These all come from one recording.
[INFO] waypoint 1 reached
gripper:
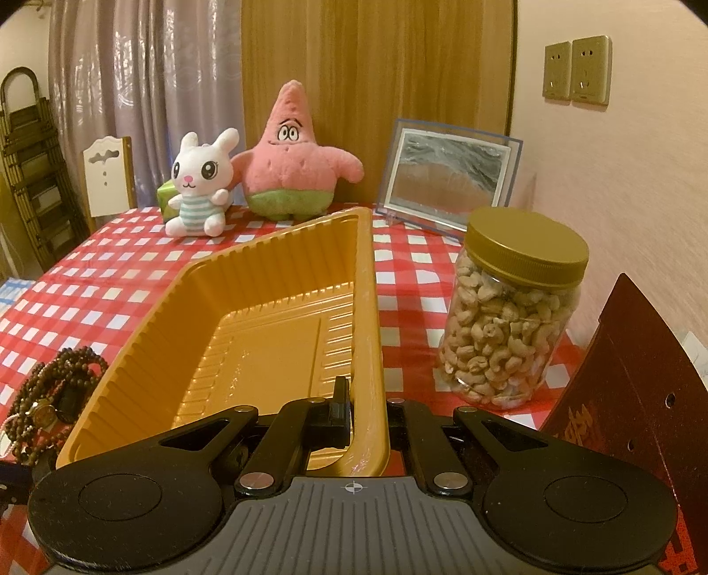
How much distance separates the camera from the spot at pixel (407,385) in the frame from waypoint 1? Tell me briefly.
267 mm.

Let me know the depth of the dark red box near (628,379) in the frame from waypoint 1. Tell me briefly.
Roughly 77 mm.

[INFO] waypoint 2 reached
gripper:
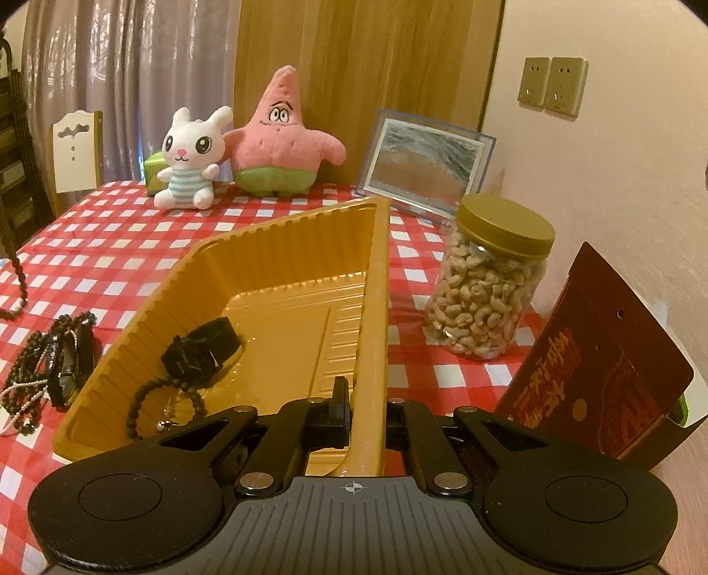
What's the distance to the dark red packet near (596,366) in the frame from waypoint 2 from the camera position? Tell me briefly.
126 mm from the camera.

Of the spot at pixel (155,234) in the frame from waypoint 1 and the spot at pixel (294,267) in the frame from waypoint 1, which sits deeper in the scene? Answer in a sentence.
It's the spot at pixel (155,234) in the frame from waypoint 1.

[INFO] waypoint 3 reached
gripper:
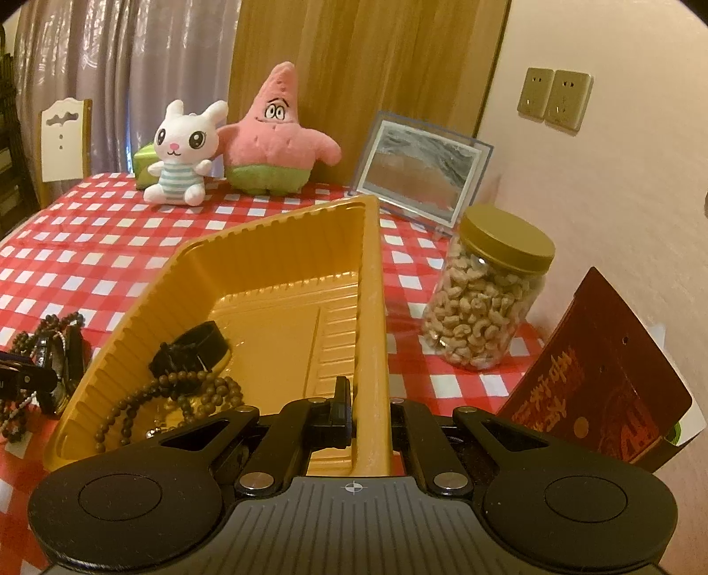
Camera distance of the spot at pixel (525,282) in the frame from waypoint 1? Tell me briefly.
181 mm.

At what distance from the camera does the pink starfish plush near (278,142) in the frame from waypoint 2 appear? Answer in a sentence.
It's roughly 483 mm from the lens.

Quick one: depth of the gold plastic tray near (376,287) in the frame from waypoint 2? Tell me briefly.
155 mm.

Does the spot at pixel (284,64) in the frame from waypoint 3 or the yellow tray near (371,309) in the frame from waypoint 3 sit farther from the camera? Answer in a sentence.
It's the spot at pixel (284,64) in the frame from waypoint 3.

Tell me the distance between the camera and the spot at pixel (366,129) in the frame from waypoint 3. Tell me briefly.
Approximately 572 mm.

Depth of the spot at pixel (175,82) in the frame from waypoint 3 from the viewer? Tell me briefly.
Roughly 1070 mm from the viewpoint.

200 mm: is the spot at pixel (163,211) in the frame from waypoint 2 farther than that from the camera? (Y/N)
Y

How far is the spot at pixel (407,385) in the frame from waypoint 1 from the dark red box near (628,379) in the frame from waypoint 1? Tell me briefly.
Looks like 199 mm.

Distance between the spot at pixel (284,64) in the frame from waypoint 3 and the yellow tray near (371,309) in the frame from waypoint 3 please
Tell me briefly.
~523 mm

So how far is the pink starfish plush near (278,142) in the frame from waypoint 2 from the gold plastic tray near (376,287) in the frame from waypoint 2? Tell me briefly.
Straight line: 440 mm.

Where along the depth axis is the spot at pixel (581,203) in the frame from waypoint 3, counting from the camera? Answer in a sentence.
It's 306 mm away.

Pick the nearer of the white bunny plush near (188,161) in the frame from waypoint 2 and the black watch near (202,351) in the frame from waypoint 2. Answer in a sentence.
The black watch is nearer the lens.

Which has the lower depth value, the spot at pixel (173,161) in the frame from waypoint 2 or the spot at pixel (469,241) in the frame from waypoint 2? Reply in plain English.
The spot at pixel (469,241) in the frame from waypoint 2, by the look of it.

